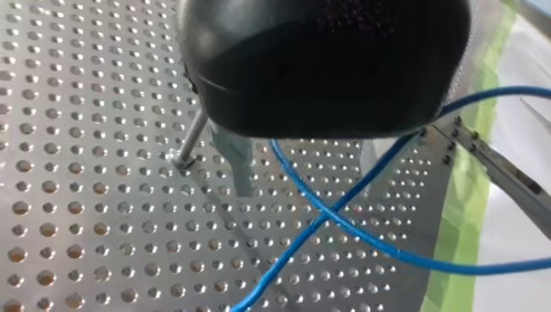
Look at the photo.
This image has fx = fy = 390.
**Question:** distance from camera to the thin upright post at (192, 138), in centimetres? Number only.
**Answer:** 27.6

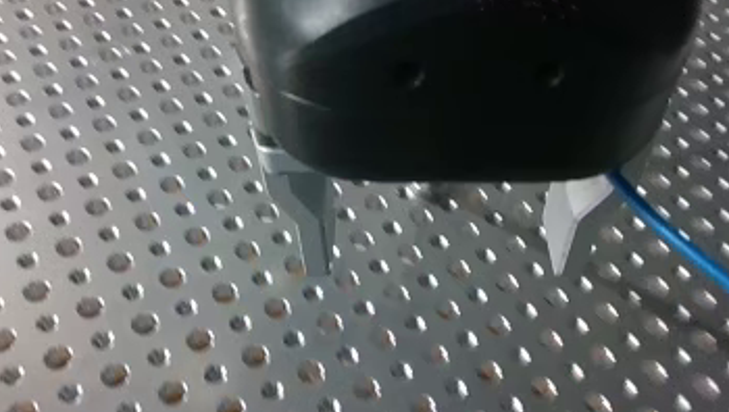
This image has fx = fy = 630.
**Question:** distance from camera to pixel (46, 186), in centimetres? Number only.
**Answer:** 25.5

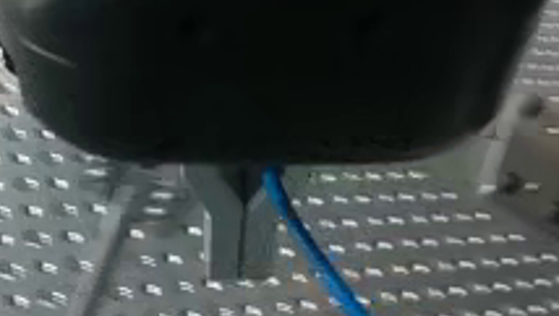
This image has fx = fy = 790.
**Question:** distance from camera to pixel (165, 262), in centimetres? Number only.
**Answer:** 33.7

